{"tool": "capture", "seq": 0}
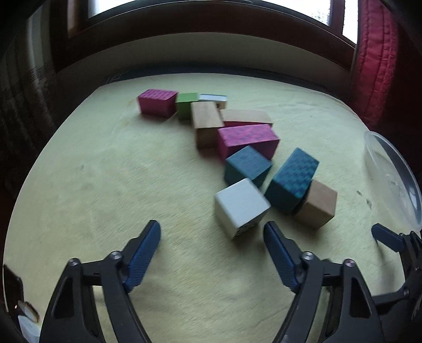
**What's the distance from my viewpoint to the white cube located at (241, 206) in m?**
Around 0.109 metres

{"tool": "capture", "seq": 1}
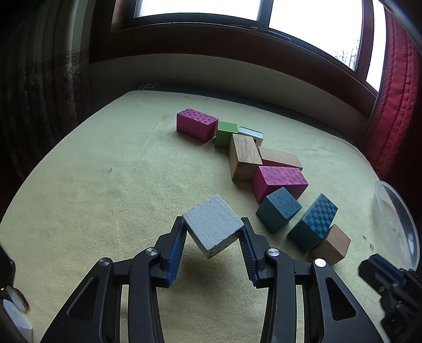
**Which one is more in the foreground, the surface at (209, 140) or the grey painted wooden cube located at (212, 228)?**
The grey painted wooden cube located at (212, 228)

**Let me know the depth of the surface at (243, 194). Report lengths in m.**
Around 0.175 metres

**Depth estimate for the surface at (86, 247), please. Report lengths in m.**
Around 0.102 metres

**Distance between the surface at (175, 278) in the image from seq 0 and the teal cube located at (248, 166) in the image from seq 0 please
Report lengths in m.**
Around 0.105 metres

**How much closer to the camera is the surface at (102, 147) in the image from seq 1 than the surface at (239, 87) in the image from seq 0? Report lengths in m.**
0.096 metres

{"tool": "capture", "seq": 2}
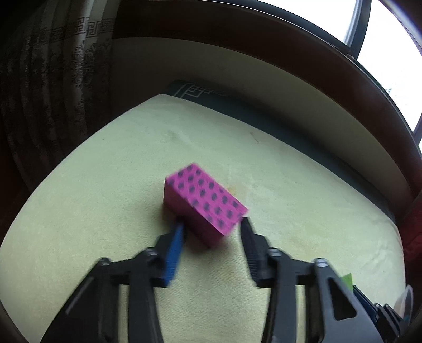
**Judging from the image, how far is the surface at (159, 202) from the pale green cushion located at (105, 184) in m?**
Around 0.054 metres

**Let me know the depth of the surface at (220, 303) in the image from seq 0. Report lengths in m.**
Around 0.090 metres

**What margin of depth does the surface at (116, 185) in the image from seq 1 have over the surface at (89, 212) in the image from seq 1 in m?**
Around 0.030 metres

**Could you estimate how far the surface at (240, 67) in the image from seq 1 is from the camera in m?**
Around 0.398 metres

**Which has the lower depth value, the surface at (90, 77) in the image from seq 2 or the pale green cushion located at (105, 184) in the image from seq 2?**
The pale green cushion located at (105, 184) in the image from seq 2

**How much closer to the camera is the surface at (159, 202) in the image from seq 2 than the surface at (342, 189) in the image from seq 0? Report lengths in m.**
0.021 metres

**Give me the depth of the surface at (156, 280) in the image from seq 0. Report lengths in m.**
Around 0.098 metres

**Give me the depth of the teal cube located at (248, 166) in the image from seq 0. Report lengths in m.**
Around 0.131 metres

